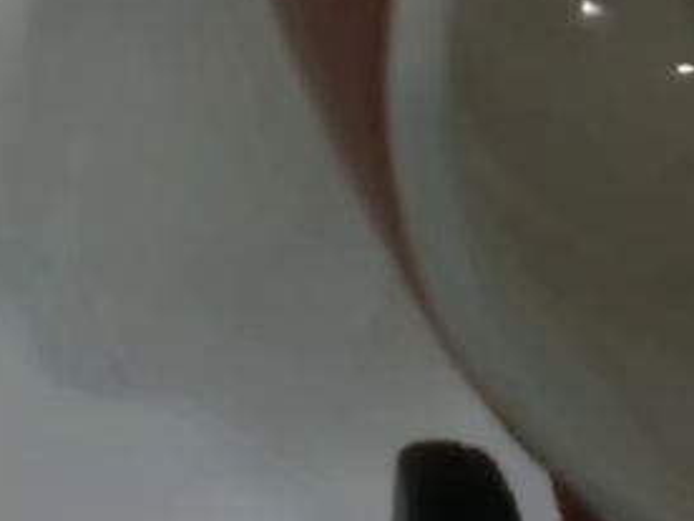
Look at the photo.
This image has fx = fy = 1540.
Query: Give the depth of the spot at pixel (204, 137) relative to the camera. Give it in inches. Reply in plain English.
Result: The depth of the spot at pixel (204, 137) is 7.6 in.
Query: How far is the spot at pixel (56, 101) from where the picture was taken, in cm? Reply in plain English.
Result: Along the camera's viewing axis, the spot at pixel (56, 101) is 18.9 cm out.
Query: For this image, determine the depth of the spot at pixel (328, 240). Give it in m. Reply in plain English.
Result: The spot at pixel (328, 240) is at a depth of 0.201 m.
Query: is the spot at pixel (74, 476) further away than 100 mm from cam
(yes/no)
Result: Yes
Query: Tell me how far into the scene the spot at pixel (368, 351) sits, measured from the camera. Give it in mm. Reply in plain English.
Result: The distance between the lens and the spot at pixel (368, 351) is 210 mm.
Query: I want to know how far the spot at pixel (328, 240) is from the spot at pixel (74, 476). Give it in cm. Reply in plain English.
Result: In the real scene, the spot at pixel (328, 240) and the spot at pixel (74, 476) are separated by 5.2 cm, point to point.
